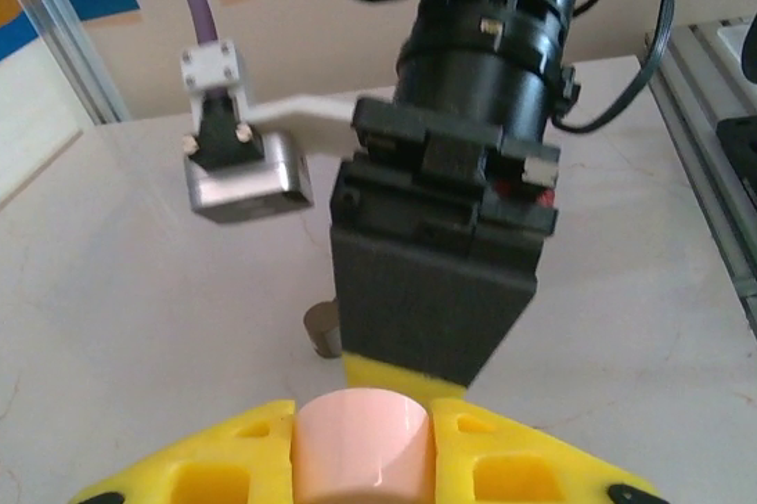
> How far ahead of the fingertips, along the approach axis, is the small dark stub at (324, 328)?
Approximately 20.5 cm
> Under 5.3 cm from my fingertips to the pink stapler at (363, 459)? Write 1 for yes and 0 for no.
1
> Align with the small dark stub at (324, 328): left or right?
Left
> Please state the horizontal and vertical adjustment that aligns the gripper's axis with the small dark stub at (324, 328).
Left by 2.3 cm, down by 12.7 cm
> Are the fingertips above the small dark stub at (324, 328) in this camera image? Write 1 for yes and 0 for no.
0
